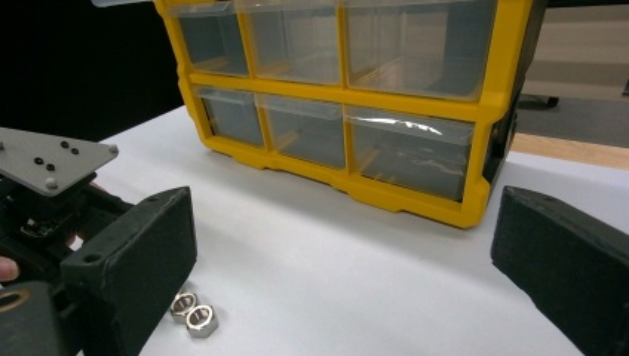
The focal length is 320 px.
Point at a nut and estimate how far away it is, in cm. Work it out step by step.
Location: (202, 321)
Endpoints: (202, 306), (202, 337)
Size in pixels = 337 − 306 = 31 px
True size ≈ 2.2 cm
Distance = focal length × true size ÷ size in pixels = 320 × 2.2 ÷ 31 = 22.7 cm
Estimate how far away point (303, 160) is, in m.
0.387
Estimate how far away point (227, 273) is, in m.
0.284
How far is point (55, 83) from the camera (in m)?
0.920
